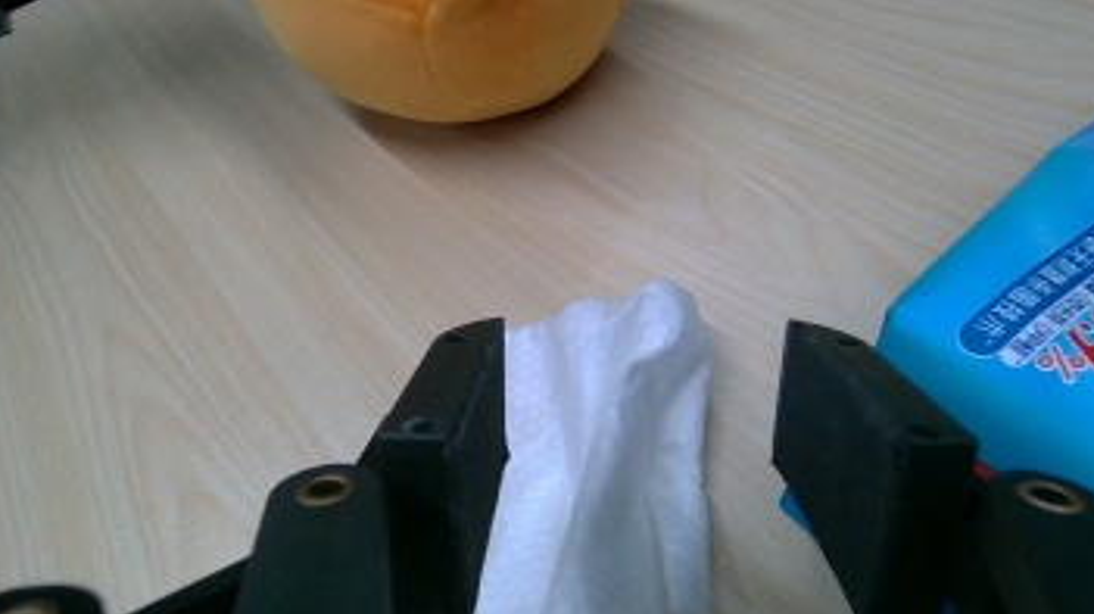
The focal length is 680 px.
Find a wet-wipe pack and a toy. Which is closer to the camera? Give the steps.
Wet-wipe pack: pixel (1061, 328), depth ≈ 9.9 cm
Toy: pixel (447, 32), depth ≈ 20.5 cm
Compare the depths: 9.9 < 20.5
Answer: wet-wipe pack
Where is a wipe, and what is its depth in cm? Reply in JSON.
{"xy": [593, 609], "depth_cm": 12.8}
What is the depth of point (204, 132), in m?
0.301
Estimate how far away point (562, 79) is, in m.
0.243
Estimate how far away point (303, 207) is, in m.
0.254
